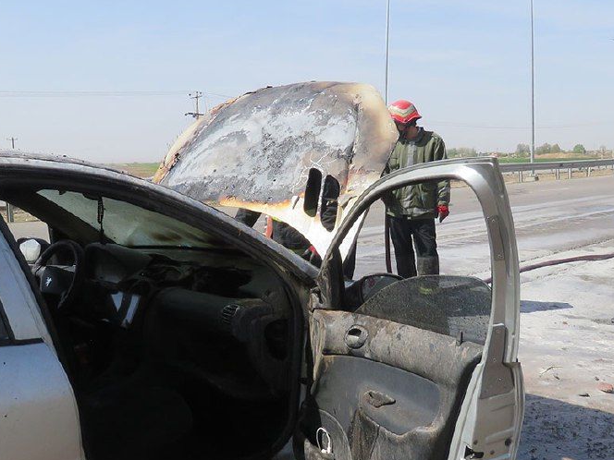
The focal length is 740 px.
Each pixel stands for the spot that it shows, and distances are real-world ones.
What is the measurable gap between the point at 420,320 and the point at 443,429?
39cm

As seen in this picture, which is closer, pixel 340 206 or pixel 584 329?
pixel 340 206

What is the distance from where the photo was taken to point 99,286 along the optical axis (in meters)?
3.31

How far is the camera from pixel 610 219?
14654mm

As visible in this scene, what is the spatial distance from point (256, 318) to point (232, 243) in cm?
29

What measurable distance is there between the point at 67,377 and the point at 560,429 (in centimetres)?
291

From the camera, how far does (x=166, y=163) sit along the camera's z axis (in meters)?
4.67

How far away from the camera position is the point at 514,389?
2080mm

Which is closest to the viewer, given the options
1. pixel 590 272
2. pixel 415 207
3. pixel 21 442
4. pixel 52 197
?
pixel 21 442

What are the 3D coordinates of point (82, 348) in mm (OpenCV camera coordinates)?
(-1004, 532, 3295)

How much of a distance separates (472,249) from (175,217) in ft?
25.2

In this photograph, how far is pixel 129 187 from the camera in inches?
95.9

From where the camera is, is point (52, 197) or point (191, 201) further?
point (52, 197)

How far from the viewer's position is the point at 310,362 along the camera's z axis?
2.69 meters

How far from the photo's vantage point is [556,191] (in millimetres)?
23090

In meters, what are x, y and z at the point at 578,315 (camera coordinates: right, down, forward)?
(2.40, 0.76, 6.60)

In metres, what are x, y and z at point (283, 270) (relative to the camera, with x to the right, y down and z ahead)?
(-0.09, 0.15, 2.81)

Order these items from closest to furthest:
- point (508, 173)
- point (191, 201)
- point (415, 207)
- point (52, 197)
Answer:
point (191, 201) → point (52, 197) → point (415, 207) → point (508, 173)

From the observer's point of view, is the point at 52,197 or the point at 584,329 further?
the point at 584,329

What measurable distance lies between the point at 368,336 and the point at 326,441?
0.39 metres

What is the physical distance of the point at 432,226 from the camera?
6.16 metres

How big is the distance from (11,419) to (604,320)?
221 inches

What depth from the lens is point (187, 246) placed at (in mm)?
3451
